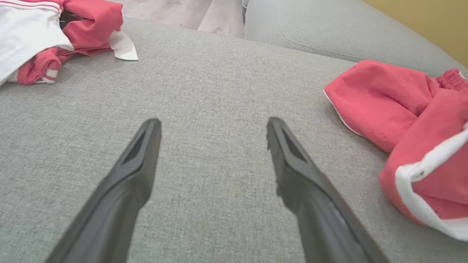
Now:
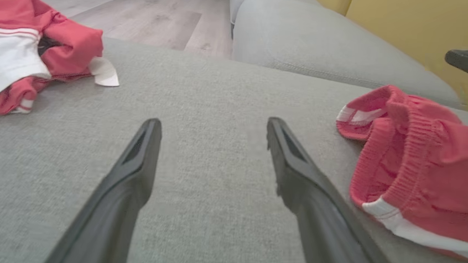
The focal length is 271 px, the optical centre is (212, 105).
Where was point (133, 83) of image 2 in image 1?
[151, 58]
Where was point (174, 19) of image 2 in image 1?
[185, 3]
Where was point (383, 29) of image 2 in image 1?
[400, 12]
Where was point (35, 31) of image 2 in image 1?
[57, 4]
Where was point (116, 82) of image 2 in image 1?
[135, 56]
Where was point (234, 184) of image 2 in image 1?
[254, 152]
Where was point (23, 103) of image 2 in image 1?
[48, 72]
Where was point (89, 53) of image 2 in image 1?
[110, 26]
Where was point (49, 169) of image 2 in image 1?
[76, 134]
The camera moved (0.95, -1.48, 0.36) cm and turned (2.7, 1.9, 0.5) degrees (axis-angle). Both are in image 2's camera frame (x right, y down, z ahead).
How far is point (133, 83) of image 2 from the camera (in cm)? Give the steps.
Same point in image 1: (151, 58)
Lens distortion: small
With the camera's turn undone = (151, 58) rotated by (-2.7, -1.9, -0.5) degrees = (142, 71)
Shift in y = 71 - 83 = -12 px
Pixels from centre = 71 - 105 = -34 px
Depth = (focal length * move down - pixels from centre * move ahead) / shift = (271 * (-1.48) - (-34) * 0.36) / (-12) = (-401.08 - (-12.24)) / (-12) = -388.84 / (-12) = 32.4 cm
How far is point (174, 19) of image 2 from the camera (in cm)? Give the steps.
Same point in image 1: (185, 3)
Lens distortion: small
With the camera's turn undone = (185, 3) rotated by (-2.7, -1.9, -0.5) degrees = (176, 17)
Shift in x = 176 - 174 = 2 px, too small to triangulate
Depth: about 201.1 cm
